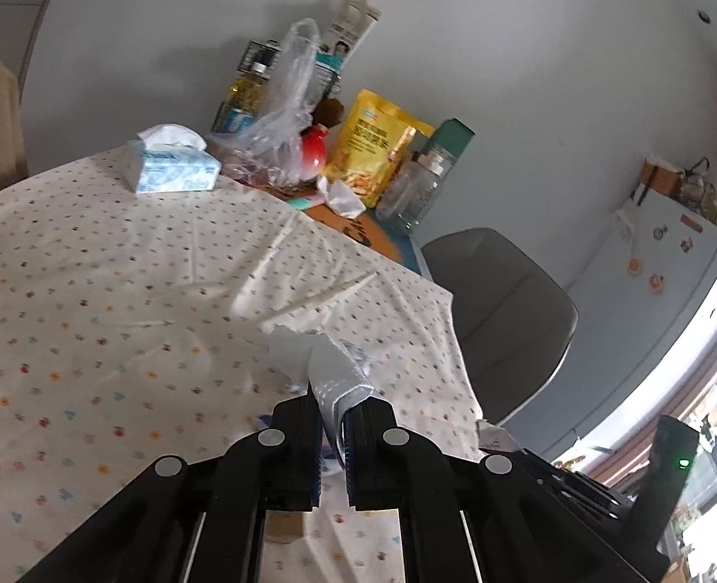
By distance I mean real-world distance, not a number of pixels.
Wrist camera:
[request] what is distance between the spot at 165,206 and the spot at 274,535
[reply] ~41.5 cm
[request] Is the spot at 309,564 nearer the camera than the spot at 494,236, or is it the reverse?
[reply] The spot at 309,564, it seems.
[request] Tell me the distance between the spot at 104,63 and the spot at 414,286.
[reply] Close to 136.5 cm.
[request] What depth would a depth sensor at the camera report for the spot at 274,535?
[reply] 15.8 cm from the camera.
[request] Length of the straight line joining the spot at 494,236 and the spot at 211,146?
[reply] Looks like 74.2 cm.
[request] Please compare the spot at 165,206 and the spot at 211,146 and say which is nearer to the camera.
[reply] The nearer one is the spot at 165,206.
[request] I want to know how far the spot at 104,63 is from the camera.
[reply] The depth is 74.9 cm.
